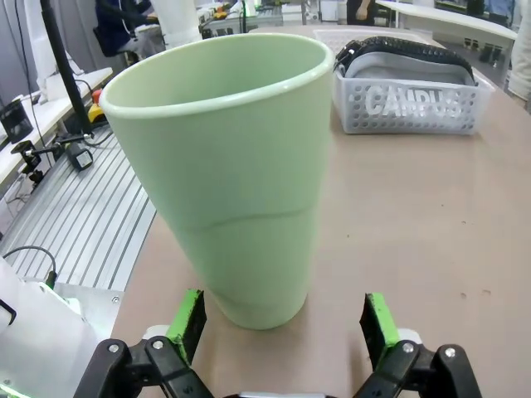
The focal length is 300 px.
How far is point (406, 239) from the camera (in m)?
0.229
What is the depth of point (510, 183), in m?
0.260
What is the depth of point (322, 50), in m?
0.099
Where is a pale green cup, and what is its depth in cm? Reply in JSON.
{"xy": [224, 166], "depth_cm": 8.5}
